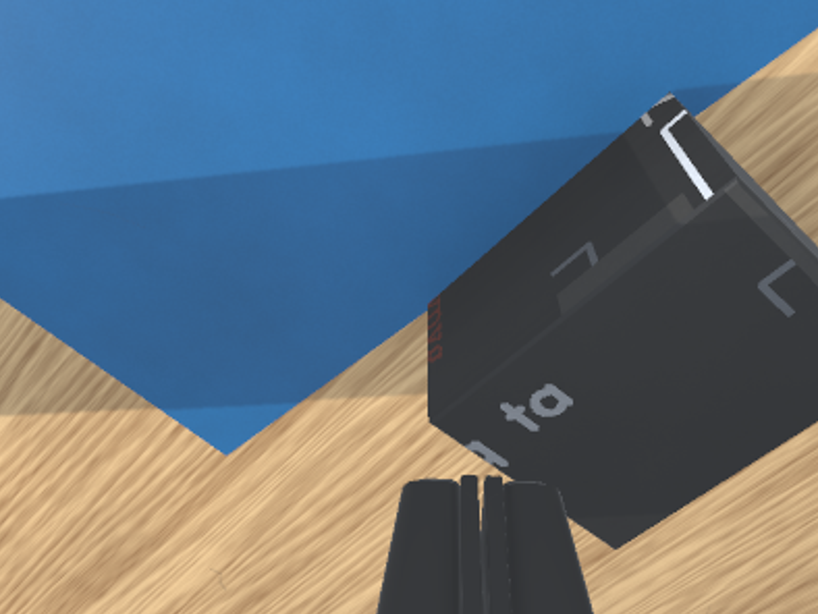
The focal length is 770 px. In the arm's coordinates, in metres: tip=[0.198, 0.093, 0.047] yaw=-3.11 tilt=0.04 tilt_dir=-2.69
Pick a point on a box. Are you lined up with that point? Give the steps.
Box: at (648, 332)
Where the gripper would land: (453, 164)
Offset right in the picture ≈ 0.038 m
Offset up in the picture ≈ -0.015 m
Picture right, in the arm's axes = (cos(yaw), sin(yaw)) = (cos(-3.11), sin(-3.11)) = (-1.000, -0.032)
Picture up, in the arm's axes = (-sin(yaw), cos(yaw)) = (0.032, -1.000)
Move = offset right × picture right + offset up × picture up = 0.038 × (-1.000, -0.032) + (-0.015) × (0.032, -1.000) = (-0.038, 0.014) m
Goal = tip + move = (0.198, 0.093) + (-0.038, 0.014) = (0.160, 0.107) m
Distance to move = √((-0.038)² + 0.014²) = 0.040 m
Lined up (within 0.02 m)? 0.040 ≥ 0.02, so no
